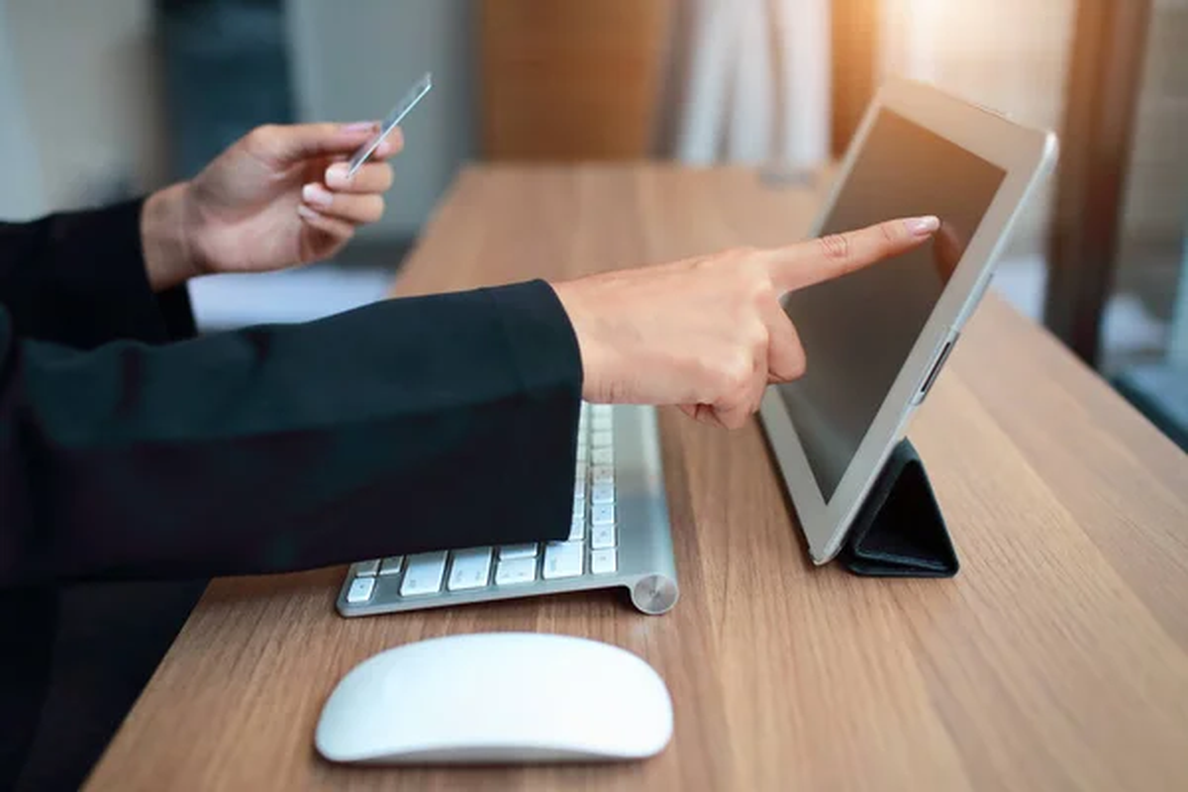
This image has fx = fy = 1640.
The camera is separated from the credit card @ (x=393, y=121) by 783 mm.
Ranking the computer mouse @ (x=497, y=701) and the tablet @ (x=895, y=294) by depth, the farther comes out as the tablet.
